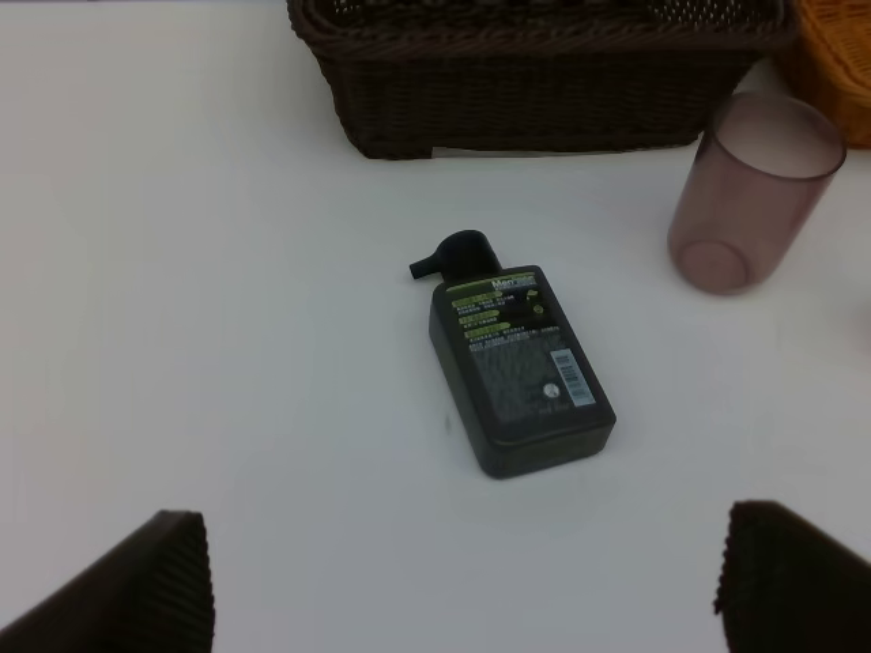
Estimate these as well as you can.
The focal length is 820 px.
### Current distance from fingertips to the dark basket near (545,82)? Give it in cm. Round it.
40 centimeters

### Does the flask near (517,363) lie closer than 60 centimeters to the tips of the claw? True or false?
true

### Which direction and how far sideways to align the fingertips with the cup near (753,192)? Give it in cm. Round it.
right by 15 centimeters

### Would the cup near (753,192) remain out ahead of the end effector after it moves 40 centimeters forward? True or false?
false

